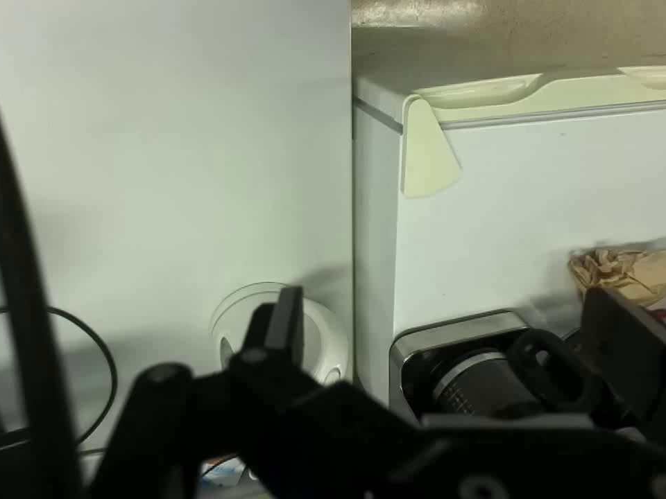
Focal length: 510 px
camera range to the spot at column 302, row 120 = 70.9 cm.
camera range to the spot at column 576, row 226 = 77.0 cm.
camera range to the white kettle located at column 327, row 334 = 76.0 cm.
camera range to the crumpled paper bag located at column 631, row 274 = 81.1 cm.
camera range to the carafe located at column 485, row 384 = 65.4 cm.
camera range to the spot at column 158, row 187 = 70.0 cm.
